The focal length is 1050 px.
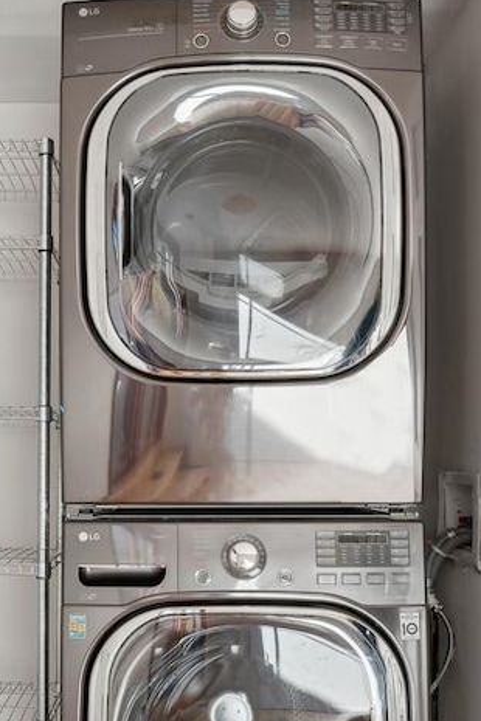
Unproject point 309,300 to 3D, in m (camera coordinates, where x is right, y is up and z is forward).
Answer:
(0.12, 0.11, 1.94)

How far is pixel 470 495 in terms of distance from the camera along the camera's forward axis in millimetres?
2241

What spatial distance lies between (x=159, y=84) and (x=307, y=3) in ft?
1.00

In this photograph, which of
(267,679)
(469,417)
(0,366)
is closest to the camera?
(267,679)

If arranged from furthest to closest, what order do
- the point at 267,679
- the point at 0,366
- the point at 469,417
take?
the point at 0,366 → the point at 469,417 → the point at 267,679

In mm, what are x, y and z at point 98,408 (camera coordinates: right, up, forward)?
(-258, -88, 1899)

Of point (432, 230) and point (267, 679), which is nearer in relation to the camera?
point (267, 679)

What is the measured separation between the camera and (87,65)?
1.97 m

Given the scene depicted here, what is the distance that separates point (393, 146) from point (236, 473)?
654 mm

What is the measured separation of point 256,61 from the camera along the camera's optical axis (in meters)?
1.97

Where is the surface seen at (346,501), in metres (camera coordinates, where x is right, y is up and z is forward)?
(0.19, -0.26, 1.90)

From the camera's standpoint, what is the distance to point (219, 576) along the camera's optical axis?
1860 mm

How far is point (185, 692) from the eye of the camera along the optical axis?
1.86 meters

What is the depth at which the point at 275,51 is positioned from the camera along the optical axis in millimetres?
1966

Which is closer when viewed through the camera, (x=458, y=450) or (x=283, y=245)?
(x=283, y=245)

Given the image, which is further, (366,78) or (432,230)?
(432,230)

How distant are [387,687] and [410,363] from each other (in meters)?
0.58

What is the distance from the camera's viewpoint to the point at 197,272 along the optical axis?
76.3 inches

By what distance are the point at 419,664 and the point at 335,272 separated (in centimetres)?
72

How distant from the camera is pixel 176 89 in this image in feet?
6.45

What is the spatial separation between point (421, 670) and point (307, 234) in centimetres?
81

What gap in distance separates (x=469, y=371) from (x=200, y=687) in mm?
882

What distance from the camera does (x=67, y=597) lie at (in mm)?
1850
